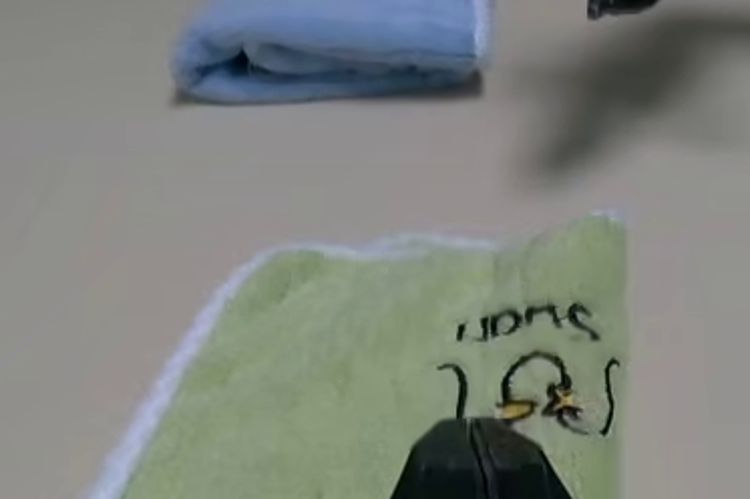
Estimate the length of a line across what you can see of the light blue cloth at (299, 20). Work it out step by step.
Physical span ≈ 16.8 cm
Edges: (188, 29), (489, 5)
Span in the image = sqrt((489 - 188)^2 + (29 - 5)^2) = 302 px
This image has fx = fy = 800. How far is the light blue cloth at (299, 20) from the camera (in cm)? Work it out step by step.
Distance from the camera = focal length * physical span / span in the image = 800 * 16.8 / 302 = 44.5 cm
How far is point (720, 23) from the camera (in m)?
0.455
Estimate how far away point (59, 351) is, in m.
0.303
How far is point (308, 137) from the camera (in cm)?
40.4
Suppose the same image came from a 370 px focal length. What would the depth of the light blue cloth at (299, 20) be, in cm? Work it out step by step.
Distance from the camera = focal length * physical span / span in the image = 370 * 16.8 / 302 = 20.6 cm
